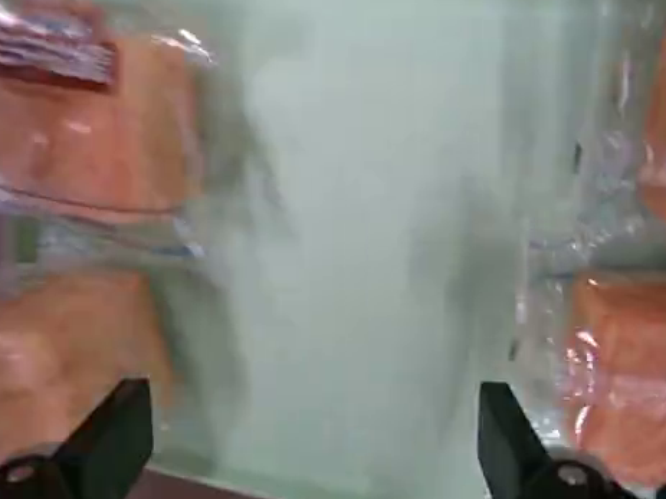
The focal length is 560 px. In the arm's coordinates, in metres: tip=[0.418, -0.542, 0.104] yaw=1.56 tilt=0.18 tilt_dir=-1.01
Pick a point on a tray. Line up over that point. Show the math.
Tray: at (360, 216)
Where the gripper would land: (368, 268)
Offset right in the picture ~ -0.004 m
Offset up in the picture ~ 0.024 m
Picture right, in the arm's axes = (cos(yaw), sin(yaw)) = (cos(1.56), sin(1.56)) = (0.011, 1.000)
Picture up, in the arm's axes = (-sin(yaw), cos(yaw)) = (-1.000, 0.011)
Move = offset right * picture right + offset up * picture up = -0.004 * (0.011, 1.000) + 0.024 * (-1.000, 0.011) = (-0.024, -0.004) m
New position = tip + move = (0.418, -0.542) + (-0.024, -0.004) = (0.394, -0.546) m
Distance to move = sqrt((-0.024)**2 + (-0.004)**2) = 0.024 m
Lined up already (within 0.02 m)? 0.024 >= 0.02, so no
